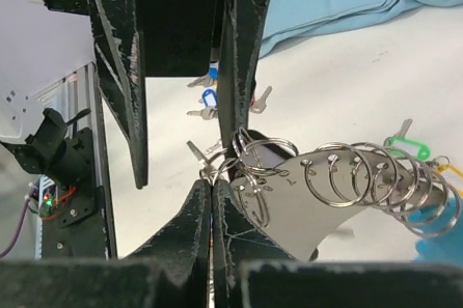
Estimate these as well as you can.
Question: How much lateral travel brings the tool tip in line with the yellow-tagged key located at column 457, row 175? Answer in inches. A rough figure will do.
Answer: Probably 10in to the right.

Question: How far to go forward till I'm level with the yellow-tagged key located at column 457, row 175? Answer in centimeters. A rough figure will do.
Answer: Around 16cm to go.

